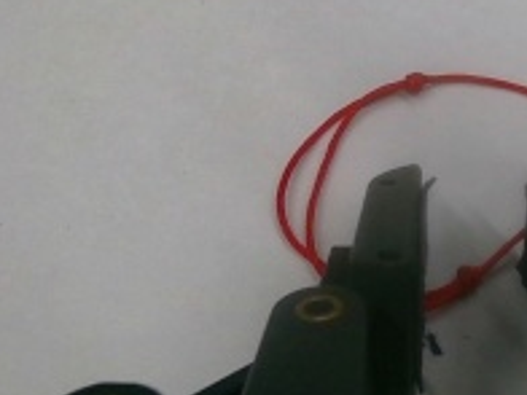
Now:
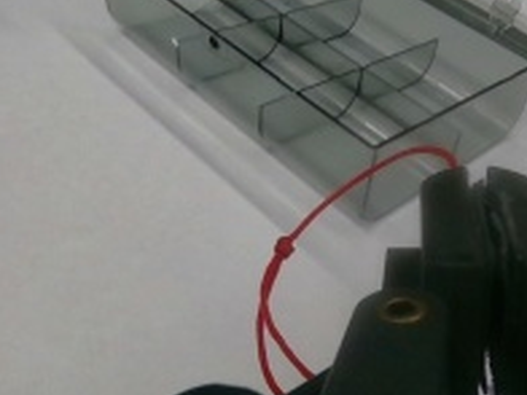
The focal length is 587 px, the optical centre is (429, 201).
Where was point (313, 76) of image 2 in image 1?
out of view
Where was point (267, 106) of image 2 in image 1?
out of view
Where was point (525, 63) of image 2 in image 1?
out of view
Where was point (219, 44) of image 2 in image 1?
out of view
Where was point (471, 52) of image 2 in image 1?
out of view
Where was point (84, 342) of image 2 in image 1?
[235, 96]
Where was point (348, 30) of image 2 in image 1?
out of view
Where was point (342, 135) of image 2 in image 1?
out of view
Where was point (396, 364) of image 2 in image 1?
on the gripper
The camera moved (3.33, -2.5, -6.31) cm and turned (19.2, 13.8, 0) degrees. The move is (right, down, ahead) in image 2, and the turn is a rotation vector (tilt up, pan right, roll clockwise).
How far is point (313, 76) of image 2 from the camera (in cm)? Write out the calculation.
In image 1: out of view, so can't triangulate
Depth by eye: about 31.0 cm
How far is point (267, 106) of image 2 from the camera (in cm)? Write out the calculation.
In image 1: out of view, so can't triangulate
Depth by eye: about 23.7 cm
